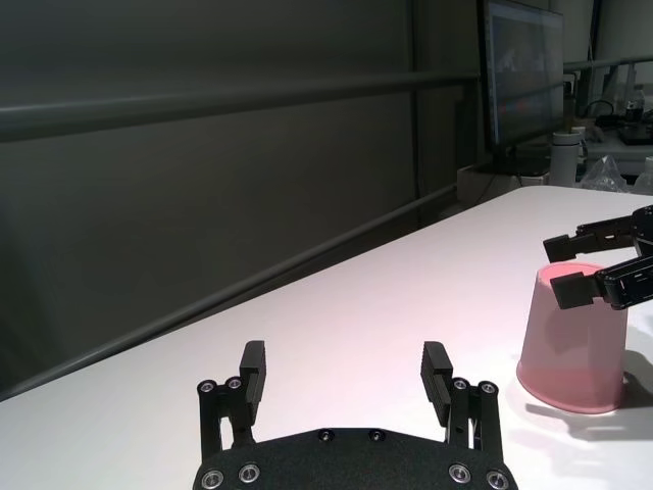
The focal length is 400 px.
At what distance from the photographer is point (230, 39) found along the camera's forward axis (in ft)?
2.89

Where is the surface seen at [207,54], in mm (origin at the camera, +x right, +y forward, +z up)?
(-247, 850, 406)

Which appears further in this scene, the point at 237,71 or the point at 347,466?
the point at 237,71

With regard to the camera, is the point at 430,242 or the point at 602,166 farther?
the point at 602,166

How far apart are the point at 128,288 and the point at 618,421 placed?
80.8 centimetres

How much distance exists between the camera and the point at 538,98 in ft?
3.96

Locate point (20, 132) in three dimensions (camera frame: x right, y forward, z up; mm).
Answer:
(-366, 479, 136)

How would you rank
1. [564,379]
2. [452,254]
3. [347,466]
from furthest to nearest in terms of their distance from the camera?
[452,254] → [564,379] → [347,466]

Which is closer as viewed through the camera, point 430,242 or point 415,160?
point 430,242

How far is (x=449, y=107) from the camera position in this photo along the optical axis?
157.2cm

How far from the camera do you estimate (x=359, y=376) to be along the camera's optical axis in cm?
31.8

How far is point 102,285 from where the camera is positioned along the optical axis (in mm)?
772

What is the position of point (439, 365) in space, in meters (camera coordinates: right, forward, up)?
(0.046, 0.160, -0.049)

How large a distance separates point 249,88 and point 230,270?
449 millimetres

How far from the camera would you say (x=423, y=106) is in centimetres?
144.6

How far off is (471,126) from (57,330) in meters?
1.27

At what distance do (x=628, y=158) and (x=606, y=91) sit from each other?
7.290ft

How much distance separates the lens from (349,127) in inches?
47.32

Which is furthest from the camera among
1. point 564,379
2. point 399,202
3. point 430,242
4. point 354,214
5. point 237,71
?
point 399,202

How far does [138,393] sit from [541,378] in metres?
0.31

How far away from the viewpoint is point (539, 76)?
119.9cm

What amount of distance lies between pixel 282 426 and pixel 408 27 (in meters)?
1.39

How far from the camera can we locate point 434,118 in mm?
1511
